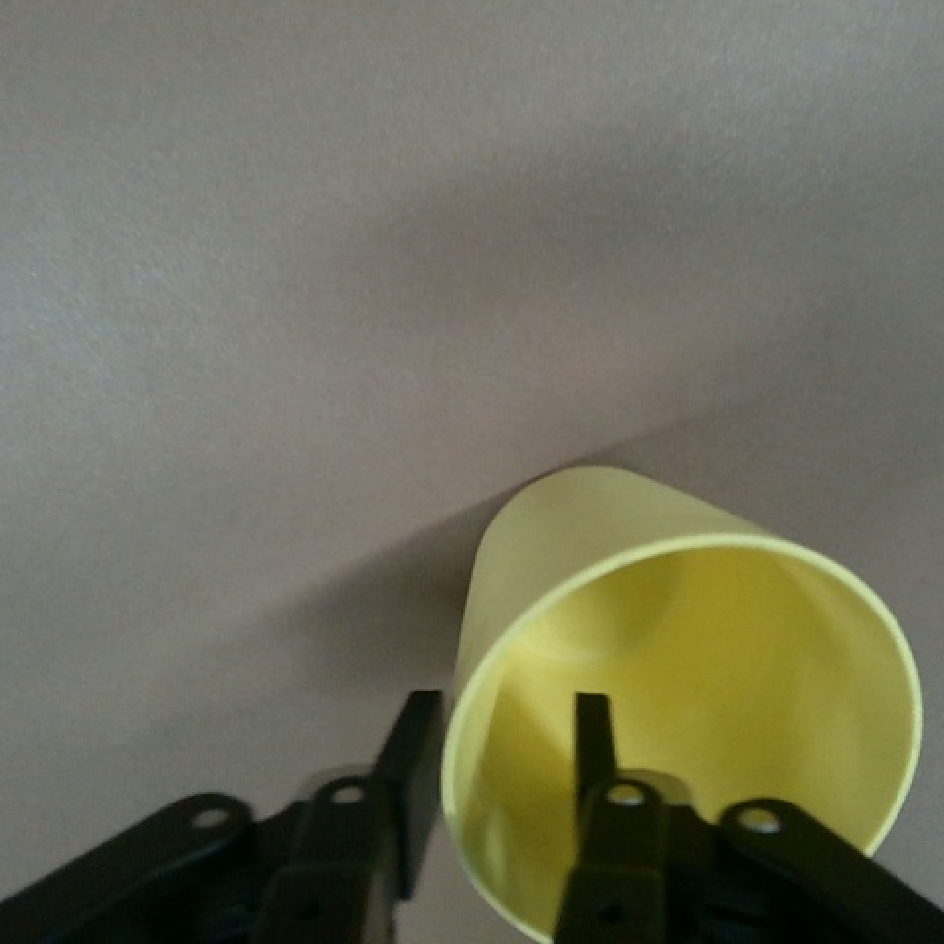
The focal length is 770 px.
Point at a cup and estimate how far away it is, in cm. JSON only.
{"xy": [753, 665], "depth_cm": 16.7}
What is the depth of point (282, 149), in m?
0.160
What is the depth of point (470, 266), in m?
0.173
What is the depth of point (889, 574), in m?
0.212
